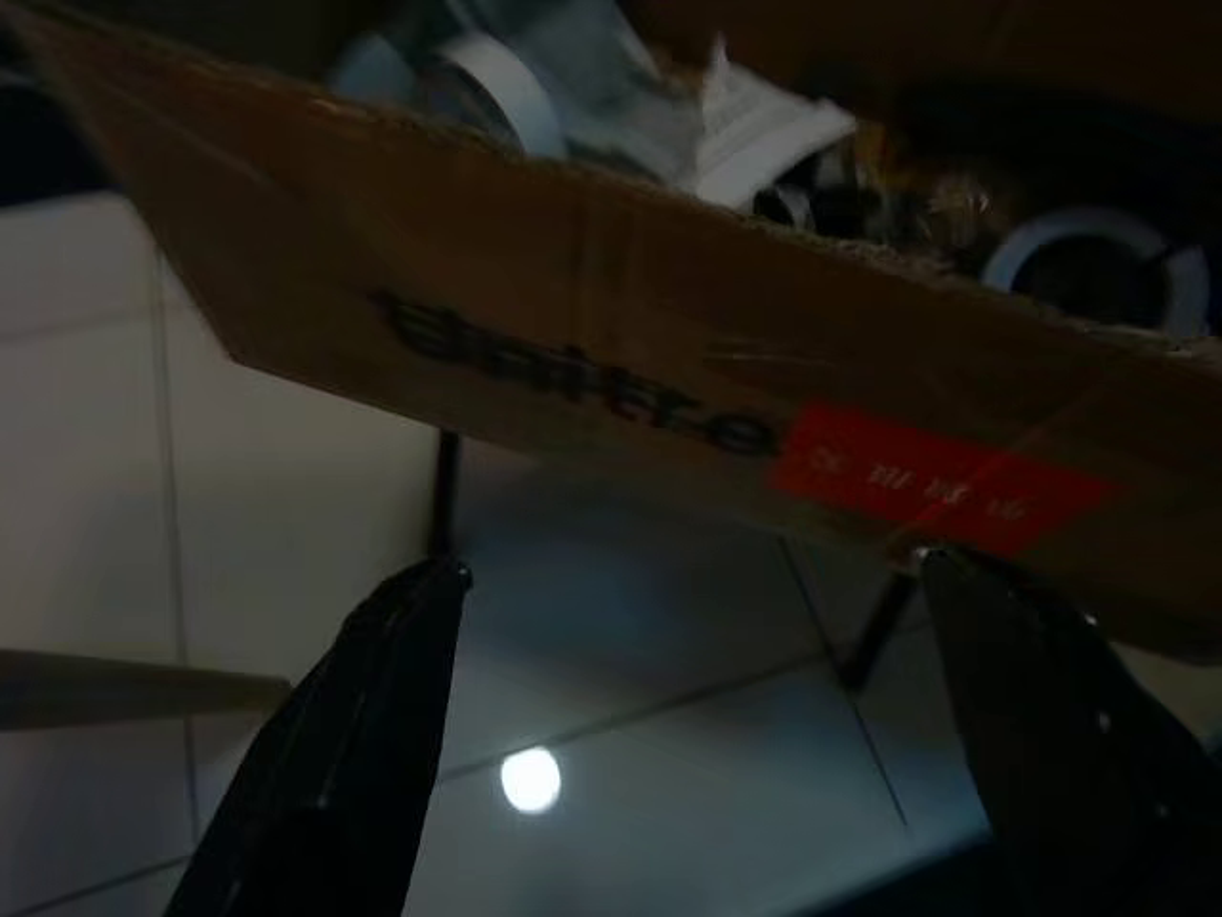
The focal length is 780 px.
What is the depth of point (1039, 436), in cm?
23.8
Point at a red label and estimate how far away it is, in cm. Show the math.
Position in the image: (948, 488)
Opposite edges: (788, 443), (1067, 521)
Size in the image = √((1067 − 788)² + (521 − 443)²) = 290 px
Physical size ≈ 10.1 cm
Depth = focal length × physical size / size in the image = 780 × 10.1 / 290 = 27.2 cm
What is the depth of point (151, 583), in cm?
73.6
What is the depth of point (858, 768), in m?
0.724
